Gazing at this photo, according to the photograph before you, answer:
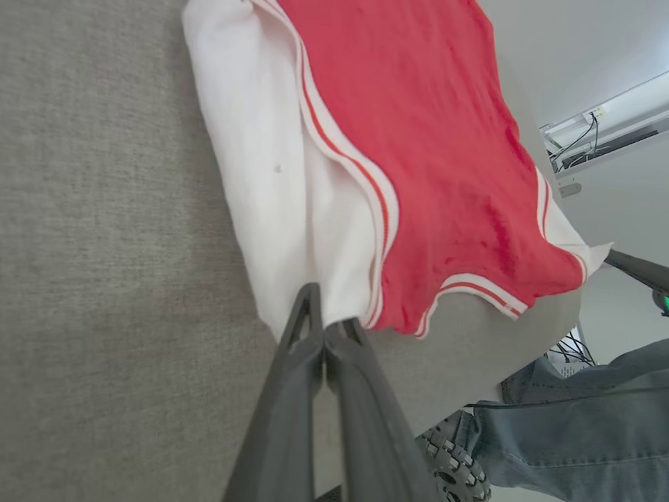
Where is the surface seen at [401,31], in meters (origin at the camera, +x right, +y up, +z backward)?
(0.045, 0.148, -0.229)

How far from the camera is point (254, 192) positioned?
0.13 meters

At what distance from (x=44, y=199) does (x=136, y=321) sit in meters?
0.05

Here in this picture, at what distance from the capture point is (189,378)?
0.13 metres

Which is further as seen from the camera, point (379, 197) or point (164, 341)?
point (379, 197)

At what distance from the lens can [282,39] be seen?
0.15 m

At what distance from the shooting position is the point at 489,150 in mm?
294

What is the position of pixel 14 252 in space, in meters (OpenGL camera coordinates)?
(-0.096, -0.001, -0.098)

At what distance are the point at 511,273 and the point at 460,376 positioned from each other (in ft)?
0.28

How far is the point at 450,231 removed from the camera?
0.713 feet

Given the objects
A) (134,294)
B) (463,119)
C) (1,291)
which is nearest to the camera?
(1,291)

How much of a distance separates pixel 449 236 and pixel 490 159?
119 mm

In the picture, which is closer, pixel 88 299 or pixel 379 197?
pixel 88 299

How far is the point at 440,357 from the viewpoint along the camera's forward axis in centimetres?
23.2

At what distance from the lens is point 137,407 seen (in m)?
0.12

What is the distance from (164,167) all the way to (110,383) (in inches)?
3.07

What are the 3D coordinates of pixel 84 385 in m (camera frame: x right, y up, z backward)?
(-0.080, -0.043, -0.107)

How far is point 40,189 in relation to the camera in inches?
4.08

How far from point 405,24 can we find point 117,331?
0.833 ft

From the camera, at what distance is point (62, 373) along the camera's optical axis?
0.10 m

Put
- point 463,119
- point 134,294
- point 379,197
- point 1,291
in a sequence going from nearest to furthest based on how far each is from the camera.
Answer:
point 1,291
point 134,294
point 379,197
point 463,119

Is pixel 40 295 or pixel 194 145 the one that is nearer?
pixel 40 295
